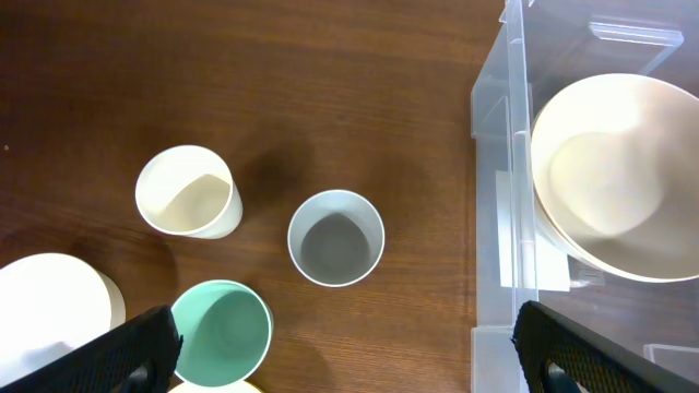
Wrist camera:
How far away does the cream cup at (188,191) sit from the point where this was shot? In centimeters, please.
around 34.8 centimeters
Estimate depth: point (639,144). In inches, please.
around 15.1 inches
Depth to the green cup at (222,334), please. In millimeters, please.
around 330 millimeters
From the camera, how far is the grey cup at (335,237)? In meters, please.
around 0.362 meters
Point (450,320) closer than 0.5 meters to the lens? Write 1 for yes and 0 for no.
1
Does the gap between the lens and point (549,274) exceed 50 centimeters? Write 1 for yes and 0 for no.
0
